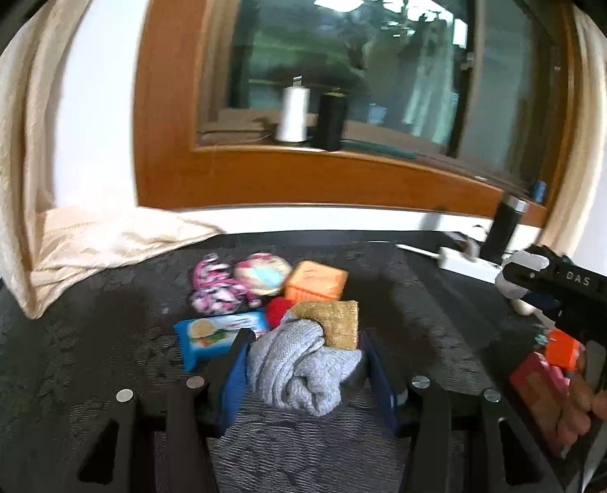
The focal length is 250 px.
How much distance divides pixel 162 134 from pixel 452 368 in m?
0.53

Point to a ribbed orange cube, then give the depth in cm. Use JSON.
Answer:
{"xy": [316, 282], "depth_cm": 28.2}

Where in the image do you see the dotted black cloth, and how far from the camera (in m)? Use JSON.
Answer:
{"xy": [100, 348], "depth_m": 0.200}

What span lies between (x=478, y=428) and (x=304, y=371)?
0.07 meters

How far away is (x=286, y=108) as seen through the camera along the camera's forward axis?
397 millimetres

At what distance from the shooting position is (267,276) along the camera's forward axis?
27.9 centimetres

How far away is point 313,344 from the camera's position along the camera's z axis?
9.6 cm

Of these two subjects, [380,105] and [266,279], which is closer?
[266,279]

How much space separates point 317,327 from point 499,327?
1.283ft

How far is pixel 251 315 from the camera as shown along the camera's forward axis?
0.26m

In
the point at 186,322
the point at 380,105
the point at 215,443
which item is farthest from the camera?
the point at 380,105

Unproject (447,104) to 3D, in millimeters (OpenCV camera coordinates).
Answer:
(463, -478, 633)

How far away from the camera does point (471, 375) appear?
23.0 cm

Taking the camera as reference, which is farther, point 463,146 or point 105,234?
point 463,146

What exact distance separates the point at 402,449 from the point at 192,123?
49.8cm

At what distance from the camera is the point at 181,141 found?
0.35 metres

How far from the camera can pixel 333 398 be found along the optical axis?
8.5cm

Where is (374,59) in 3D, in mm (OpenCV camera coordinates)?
(220, -606, 619)

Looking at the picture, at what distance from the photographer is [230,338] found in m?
0.23
